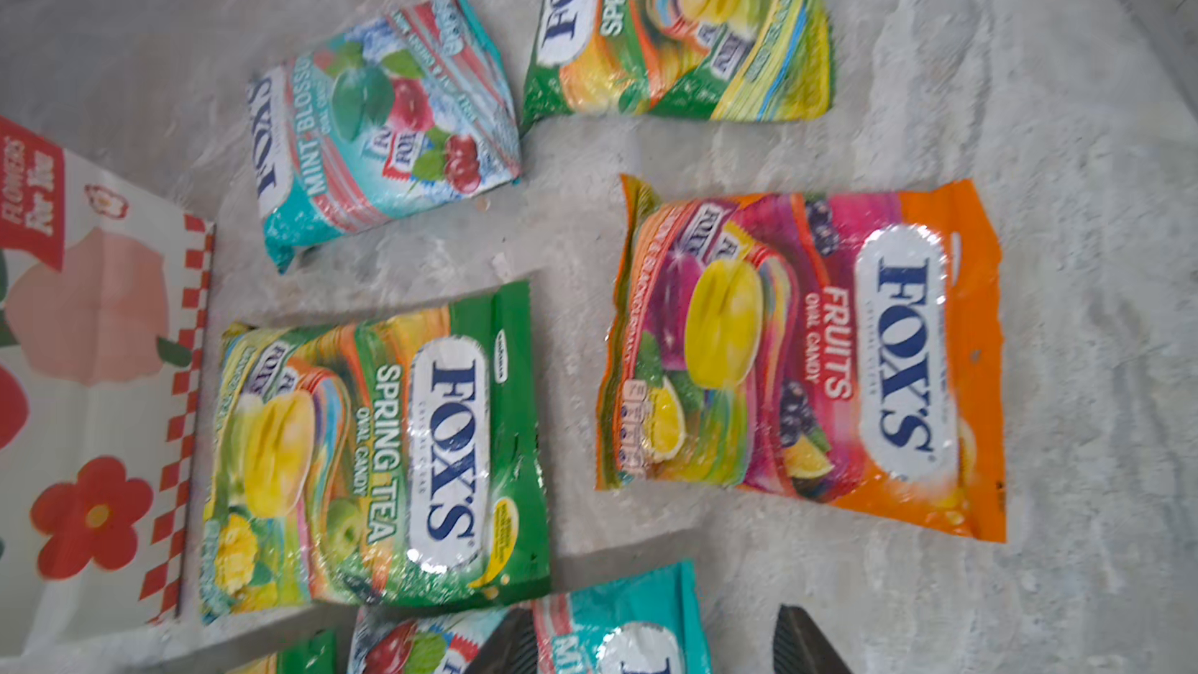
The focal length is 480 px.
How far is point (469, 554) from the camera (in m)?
0.21
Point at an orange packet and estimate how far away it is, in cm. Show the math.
Pixel: (801, 357)
Opposite edges: (610, 355), (1000, 361)
Span in pixels = √((1000 − 610)² + (361 − 355)²) = 390 px
Actual span ≈ 16.2 cm
Depth = focal length × actual span / span in pixels = 480 × 16.2 / 390 = 19.9 cm
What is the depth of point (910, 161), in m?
0.24
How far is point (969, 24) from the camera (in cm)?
25.1
